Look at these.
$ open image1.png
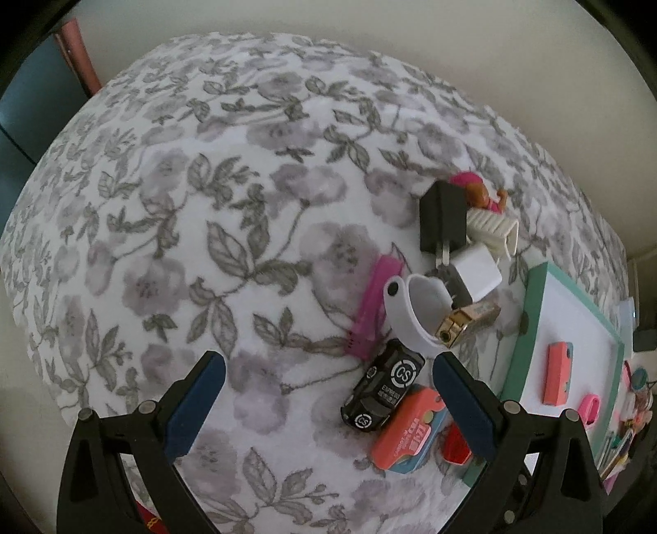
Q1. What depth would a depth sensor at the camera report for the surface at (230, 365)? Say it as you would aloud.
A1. One hundred sixty-eight millimetres.

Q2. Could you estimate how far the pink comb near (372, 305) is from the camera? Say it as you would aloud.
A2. One hundred eighty millimetres.

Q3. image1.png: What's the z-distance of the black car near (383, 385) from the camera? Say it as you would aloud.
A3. One hundred forty-nine millimetres.

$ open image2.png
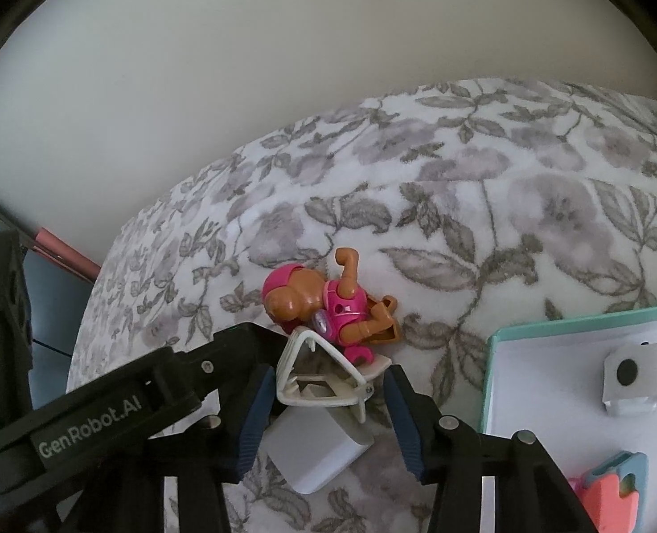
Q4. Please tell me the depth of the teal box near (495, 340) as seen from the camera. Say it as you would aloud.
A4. Eighty-six millimetres.

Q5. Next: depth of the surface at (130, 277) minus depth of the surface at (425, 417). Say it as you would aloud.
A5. Three hundred eighteen millimetres.

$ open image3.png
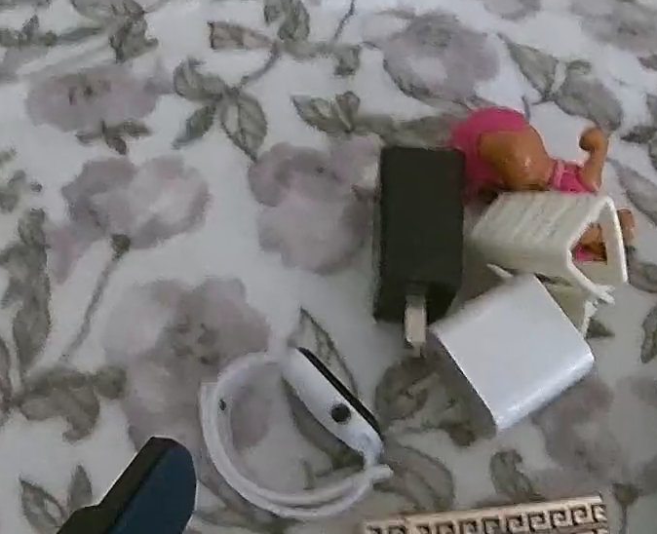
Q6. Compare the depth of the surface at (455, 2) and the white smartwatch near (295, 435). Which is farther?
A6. The surface at (455, 2).

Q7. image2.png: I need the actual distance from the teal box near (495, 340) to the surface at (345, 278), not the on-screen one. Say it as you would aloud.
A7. Seventy-seven millimetres.

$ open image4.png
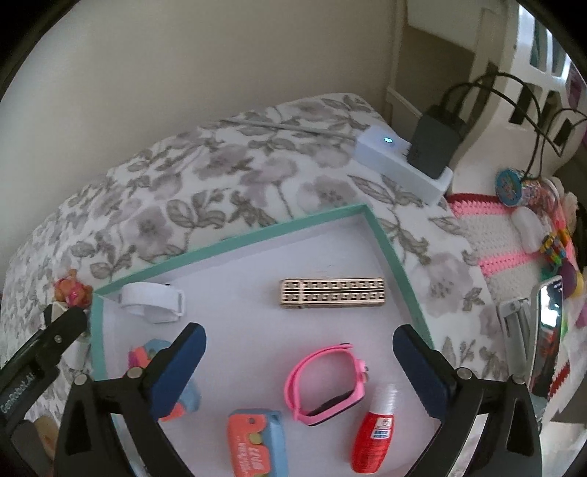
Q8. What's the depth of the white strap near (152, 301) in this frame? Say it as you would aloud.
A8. One hundred forty-five millimetres.

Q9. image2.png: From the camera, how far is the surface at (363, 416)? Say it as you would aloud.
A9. One hundred fifteen millimetres.

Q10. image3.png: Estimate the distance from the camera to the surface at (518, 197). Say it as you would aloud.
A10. Two hundred five millimetres.

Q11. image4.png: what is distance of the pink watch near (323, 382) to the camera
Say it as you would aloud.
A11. One hundred forty-nine millimetres.

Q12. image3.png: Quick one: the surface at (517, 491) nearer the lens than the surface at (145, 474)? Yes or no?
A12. No.

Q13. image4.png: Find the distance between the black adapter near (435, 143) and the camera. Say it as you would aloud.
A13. One hundred fifty-seven millimetres.

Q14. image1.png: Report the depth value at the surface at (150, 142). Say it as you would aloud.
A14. Two hundred fourteen millimetres.

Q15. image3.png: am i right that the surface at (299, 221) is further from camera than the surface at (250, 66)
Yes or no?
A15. No.

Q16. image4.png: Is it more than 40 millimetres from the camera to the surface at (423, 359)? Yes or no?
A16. Yes.

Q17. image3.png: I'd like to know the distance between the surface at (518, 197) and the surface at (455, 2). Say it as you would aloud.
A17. One hundred fifty-three millimetres.

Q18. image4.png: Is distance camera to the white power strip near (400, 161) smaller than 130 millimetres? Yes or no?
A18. No.

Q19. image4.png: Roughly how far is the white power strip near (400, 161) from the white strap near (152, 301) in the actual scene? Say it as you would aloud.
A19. Two hundred sixty-three millimetres.

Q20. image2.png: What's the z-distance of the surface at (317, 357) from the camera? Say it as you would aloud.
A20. One hundred twenty-seven millimetres.

